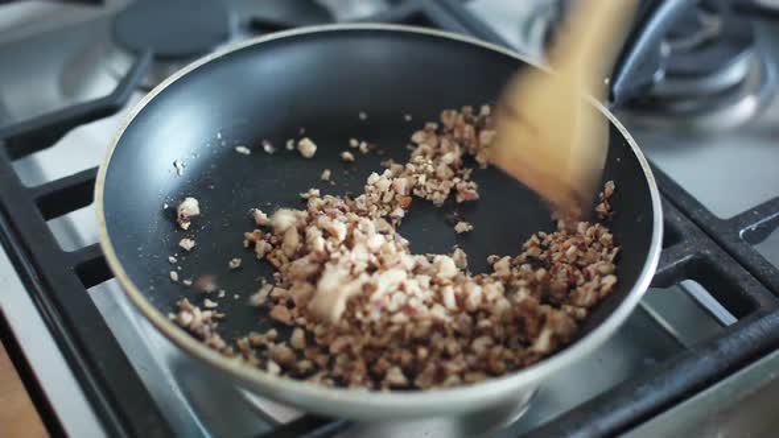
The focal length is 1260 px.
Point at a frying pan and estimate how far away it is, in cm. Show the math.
Pixel: (271, 182)
Opposite edges: (104, 162), (659, 230)
Size in the image = √((659 − 104)² + (230 − 162)²) = 559 px
Actual size ≈ 24.2 cm
Distance = focal length × actual size ÷ size in the image = 1260 × 24.2 ÷ 559 = 54.5 cm
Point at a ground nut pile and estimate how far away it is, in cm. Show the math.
Pixel: (404, 289)
Opposite edges: (174, 317), (614, 257)
Size in the image = √((614 − 174)² + (317 − 257)²) = 444 px
Actual size ≈ 16.9 cm
Distance = focal length × actual size ÷ size in the image = 1260 × 16.9 ÷ 444 = 48.0 cm
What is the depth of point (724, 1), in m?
0.64
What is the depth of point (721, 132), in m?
0.60
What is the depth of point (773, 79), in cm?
62.5
